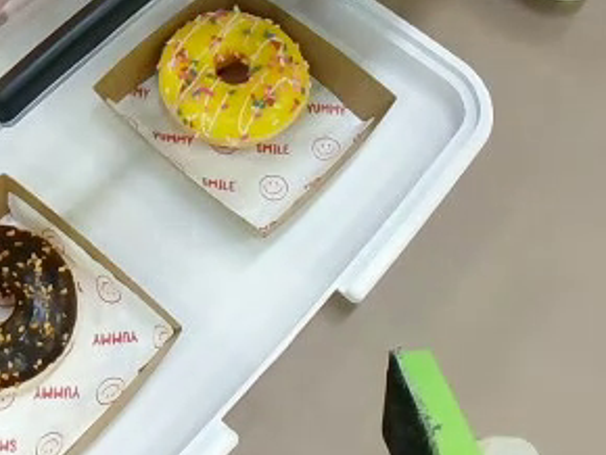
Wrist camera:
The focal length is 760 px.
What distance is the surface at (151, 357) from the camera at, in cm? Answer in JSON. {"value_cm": 41.5}
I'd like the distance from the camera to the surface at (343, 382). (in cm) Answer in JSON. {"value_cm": 43.4}
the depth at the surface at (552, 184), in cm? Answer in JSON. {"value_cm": 50.4}
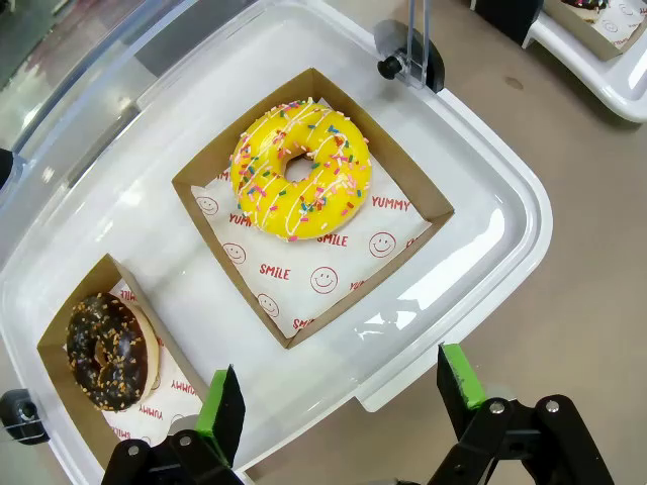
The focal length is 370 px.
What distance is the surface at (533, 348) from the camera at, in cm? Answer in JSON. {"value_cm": 21.9}
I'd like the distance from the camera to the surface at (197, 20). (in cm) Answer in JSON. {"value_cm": 25.6}
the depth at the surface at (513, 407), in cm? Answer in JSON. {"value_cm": 9.0}
